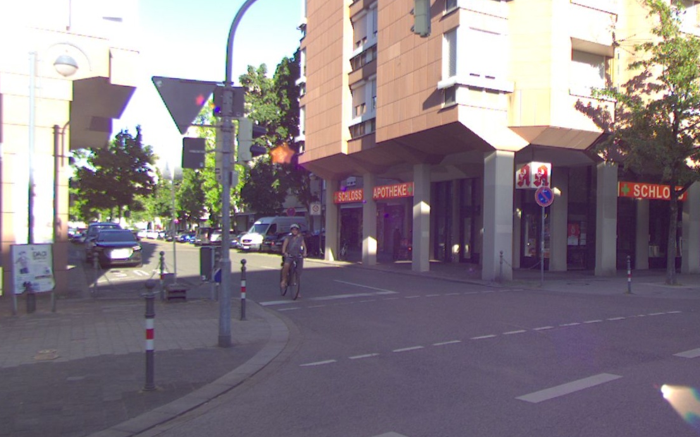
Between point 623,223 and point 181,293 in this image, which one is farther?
point 623,223

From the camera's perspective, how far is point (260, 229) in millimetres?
47568

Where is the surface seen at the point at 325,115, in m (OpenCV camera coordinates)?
(-1.06, -4.74, 30.48)

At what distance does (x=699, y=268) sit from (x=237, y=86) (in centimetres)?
2227

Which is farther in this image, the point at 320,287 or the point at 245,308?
the point at 320,287

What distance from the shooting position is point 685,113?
59.8 ft

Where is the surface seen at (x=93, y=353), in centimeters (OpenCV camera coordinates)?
(-303, 157, 794)

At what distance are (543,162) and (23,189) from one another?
53.0 ft

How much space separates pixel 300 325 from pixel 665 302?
8.60m

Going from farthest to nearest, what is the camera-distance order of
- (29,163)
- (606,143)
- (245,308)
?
(606,143), (29,163), (245,308)

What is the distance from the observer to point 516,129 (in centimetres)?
2043

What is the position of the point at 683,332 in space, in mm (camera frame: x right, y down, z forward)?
(5057, 1667, 8945)

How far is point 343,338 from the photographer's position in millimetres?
9196

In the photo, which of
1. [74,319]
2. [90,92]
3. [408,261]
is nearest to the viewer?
[74,319]

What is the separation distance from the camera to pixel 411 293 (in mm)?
15326

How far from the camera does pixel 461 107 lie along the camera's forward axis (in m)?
19.6

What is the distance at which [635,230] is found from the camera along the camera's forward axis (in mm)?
26714

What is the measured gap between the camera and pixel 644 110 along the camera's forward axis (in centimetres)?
1814

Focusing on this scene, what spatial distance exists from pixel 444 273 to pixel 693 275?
857 centimetres

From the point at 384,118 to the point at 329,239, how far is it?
11.0 m

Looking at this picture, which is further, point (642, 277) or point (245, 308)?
point (642, 277)

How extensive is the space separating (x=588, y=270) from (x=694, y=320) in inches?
534

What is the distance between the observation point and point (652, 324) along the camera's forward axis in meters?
9.75
